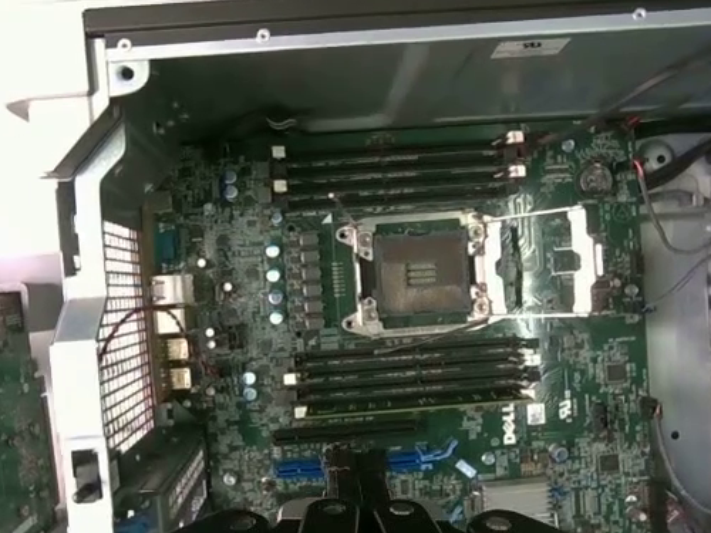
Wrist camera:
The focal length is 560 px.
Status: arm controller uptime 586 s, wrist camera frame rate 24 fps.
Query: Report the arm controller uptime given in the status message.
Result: 586 s
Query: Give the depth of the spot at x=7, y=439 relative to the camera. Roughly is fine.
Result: 289 millimeters
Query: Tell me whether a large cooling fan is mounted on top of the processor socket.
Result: No, the processor socket has no fan on it.
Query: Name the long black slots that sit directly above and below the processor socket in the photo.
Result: The memory (RAM) slots
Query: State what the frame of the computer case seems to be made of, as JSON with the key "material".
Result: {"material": "metal"}
